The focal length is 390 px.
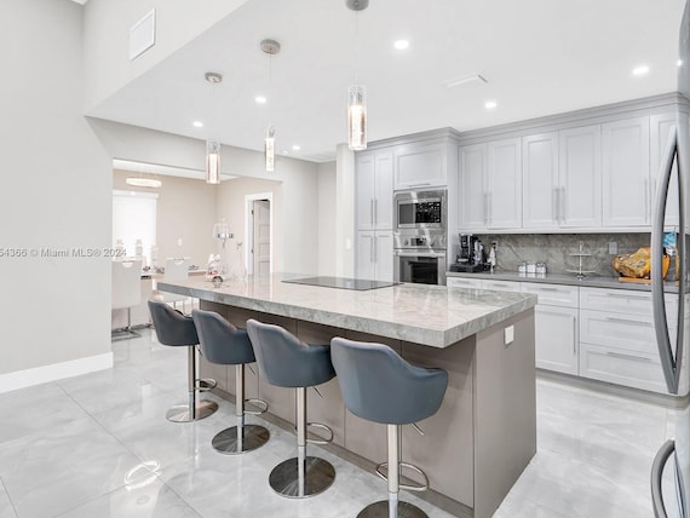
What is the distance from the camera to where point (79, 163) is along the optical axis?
403 cm

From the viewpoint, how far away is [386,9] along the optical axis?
83.5 inches

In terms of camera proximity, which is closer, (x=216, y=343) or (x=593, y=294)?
(x=216, y=343)

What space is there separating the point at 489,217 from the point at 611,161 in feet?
4.10

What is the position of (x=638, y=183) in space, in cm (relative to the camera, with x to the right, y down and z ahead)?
(261, -67, 336)

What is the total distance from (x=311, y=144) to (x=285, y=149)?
550mm

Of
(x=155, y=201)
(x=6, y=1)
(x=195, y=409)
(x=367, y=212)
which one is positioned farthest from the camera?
(x=155, y=201)

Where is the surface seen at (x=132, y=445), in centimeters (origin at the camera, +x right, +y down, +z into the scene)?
(-137, 121, 259)

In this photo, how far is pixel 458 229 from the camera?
4.55m

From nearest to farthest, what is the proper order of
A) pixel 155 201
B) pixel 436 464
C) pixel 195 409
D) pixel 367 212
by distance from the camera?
pixel 436 464 < pixel 195 409 < pixel 367 212 < pixel 155 201

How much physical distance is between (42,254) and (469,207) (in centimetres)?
444

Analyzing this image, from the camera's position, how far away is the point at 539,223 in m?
3.96

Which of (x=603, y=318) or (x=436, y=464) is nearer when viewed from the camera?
(x=436, y=464)

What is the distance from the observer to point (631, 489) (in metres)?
2.04

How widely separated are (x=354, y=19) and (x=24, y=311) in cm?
389

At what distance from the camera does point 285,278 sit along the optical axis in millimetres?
3345

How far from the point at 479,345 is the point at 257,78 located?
260 cm

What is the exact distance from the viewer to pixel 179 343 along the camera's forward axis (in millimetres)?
2795

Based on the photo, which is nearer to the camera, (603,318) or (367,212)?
(603,318)

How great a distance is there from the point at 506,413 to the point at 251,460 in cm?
151

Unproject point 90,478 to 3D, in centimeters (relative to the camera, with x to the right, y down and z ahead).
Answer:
(-142, 123, 226)

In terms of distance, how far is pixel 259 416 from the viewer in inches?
116

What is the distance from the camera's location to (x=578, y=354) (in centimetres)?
344
